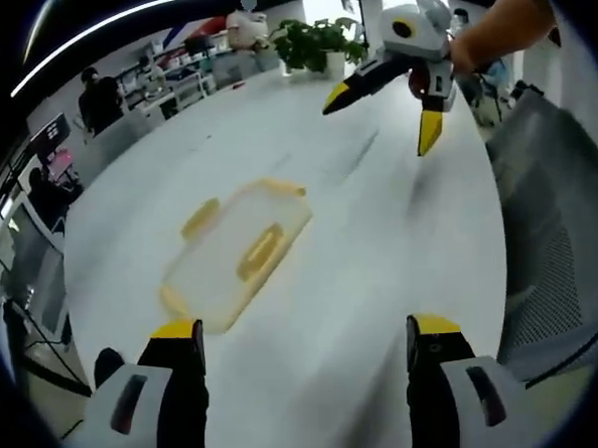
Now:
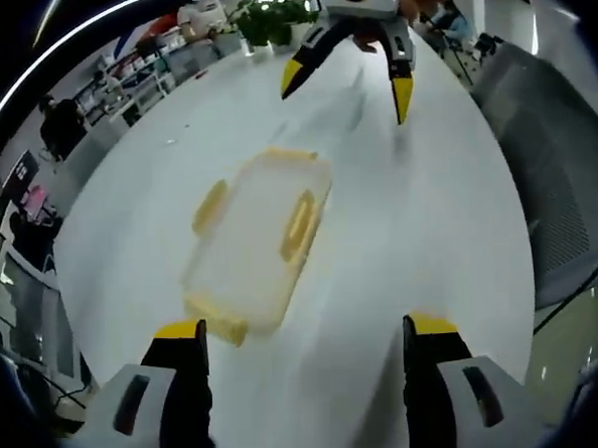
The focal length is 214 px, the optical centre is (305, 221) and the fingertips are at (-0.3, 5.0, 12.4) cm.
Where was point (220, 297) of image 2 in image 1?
[191, 297]
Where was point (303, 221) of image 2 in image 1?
[266, 249]
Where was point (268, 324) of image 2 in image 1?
[217, 328]
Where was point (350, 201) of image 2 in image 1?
[330, 233]
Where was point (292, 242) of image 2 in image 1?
[251, 264]
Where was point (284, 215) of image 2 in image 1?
[251, 241]
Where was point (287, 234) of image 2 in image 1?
[246, 257]
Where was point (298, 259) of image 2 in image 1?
[256, 280]
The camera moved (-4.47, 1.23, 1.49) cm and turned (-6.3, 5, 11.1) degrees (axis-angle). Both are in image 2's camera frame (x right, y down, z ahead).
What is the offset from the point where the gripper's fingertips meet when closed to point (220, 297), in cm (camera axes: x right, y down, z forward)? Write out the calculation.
In image 1: (191, 297)
Lens distortion: too large to triangulate
Estimated depth ≈ 16.8 cm
Right of the camera ≈ -7.4 cm
Down from the camera ≈ 6.6 cm
From the fingertips = (right, down, depth) - fingertips = (-7.4, 6.6, 16.8) - (-0.3, 5.0, 12.4) = (-7.1, 1.6, 4.4) cm
Between the fingers? no
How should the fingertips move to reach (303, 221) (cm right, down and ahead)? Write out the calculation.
In image 1: (266, 249)
Lens distortion: small
With the camera's turn undone = (266, 249) rotated by (6.3, -5, -11.1) degrees = (251, 235)
Shift in x = 251 - 303 = -52 px
Pixels from centre = 251 - 305 = -54 px
Depth = (focal length · move right - pixels from centre · move ahead) / shift = (214 · (-4.47) - (-54) · 1.49) / (-52) = (-956.58 - (-80.46)) / (-52) = -876.12 / (-52) = 16.8 cm
Right of the camera = (x - centre x) · depth / focal length = (303 - 305) · 16.8 / 214 = -0.2 cm
Down from the camera = (y - centre y) · depth / focal length = (221 - 221) · 16.8 / 214 = 0.0 cm
From the fingertips = (right, down, depth) - fingertips = (-0.2, 0.0, 16.8) - (-0.3, 5.0, 12.4) = (0.1, -5.0, 4.4) cm
Between the fingers? no
